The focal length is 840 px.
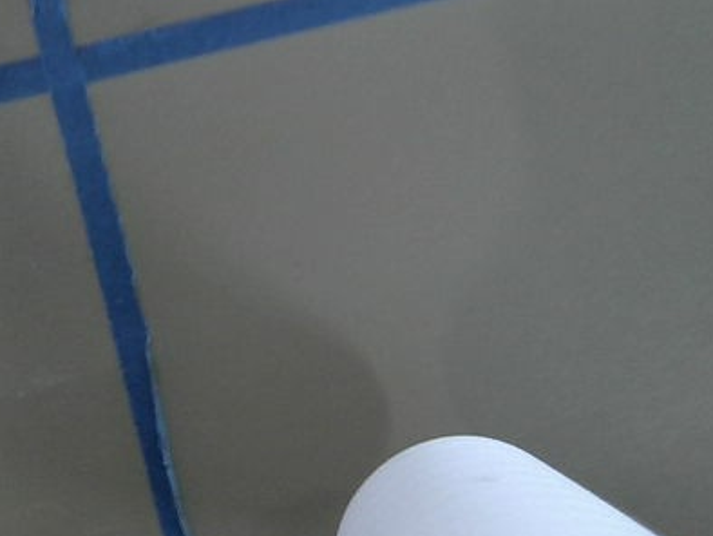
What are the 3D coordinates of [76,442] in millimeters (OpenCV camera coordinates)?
(-78, 49, 233)

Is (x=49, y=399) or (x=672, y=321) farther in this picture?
(x=672, y=321)

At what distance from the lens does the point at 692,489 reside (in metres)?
0.264

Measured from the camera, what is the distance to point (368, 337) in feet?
0.793

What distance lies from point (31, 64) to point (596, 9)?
15.6cm

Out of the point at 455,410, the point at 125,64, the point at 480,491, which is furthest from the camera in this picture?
the point at 455,410

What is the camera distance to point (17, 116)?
0.218 metres

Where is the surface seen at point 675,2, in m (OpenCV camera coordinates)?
(0.090, -0.075, 0.243)

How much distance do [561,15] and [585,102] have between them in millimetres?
25

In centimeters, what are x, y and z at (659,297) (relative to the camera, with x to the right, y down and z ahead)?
(8.8, 0.9, 25.4)

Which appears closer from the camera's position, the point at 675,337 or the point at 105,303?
the point at 105,303

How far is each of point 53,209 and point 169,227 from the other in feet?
0.104

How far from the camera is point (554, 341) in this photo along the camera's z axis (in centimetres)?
25.1

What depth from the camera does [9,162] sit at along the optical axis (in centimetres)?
22.0

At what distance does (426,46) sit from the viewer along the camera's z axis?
0.233 m

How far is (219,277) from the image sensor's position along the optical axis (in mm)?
233

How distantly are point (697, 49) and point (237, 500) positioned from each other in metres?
0.184

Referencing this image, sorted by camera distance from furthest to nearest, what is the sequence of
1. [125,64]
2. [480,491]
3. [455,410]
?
[455,410]
[125,64]
[480,491]

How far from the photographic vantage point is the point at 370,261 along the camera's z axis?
0.783 ft

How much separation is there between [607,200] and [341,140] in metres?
0.079

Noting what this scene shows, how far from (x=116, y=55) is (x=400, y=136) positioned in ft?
0.265

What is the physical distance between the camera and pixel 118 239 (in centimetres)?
22.7

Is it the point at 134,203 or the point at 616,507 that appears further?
the point at 616,507
